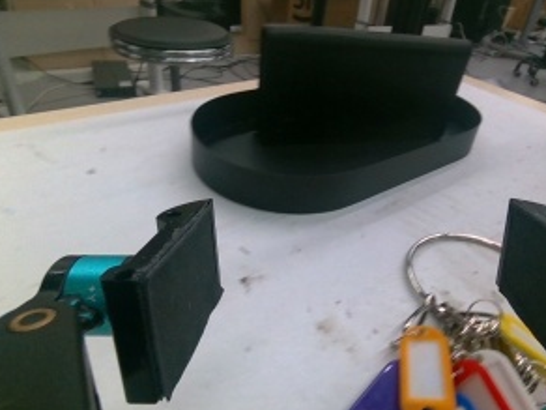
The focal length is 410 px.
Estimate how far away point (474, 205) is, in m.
0.32
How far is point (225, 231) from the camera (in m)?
0.26
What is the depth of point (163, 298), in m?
0.07
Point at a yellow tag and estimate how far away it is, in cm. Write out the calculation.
Location: (427, 380)
Edge pixels: (401, 378), (451, 378)
Span in pixels = 451 − 401 = 50 px
Real span ≈ 2.1 cm
Distance = focal length × real span ÷ span in pixels = 410 × 2.1 ÷ 50 = 17.2 cm
